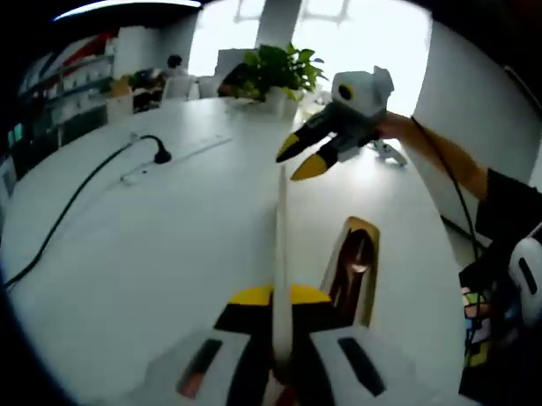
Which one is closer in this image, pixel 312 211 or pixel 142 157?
pixel 312 211

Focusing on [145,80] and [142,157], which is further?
[145,80]

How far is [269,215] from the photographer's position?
23.8 centimetres

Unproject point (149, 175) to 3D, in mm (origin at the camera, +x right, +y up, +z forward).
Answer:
(-210, 46, 266)

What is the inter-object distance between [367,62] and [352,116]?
2.358 meters

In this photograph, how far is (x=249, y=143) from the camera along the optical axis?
42.9cm

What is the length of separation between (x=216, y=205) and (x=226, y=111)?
0.616 m

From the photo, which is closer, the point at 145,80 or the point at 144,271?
the point at 144,271

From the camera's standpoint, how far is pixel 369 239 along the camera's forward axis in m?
0.188

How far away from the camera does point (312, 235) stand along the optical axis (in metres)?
0.222

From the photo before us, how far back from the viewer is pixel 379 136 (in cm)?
23.6

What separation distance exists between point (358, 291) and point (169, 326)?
0.582 feet

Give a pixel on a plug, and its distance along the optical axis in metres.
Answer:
(160, 156), 0.293 metres

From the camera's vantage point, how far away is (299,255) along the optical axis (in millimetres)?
194

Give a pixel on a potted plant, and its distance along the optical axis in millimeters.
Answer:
(275, 69), 657 millimeters

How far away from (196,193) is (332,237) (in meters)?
0.195

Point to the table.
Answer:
(301, 159)

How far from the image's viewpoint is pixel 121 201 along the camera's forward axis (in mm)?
207

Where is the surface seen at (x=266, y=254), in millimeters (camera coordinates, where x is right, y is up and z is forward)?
(-5, -54, 190)

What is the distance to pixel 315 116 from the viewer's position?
253 mm
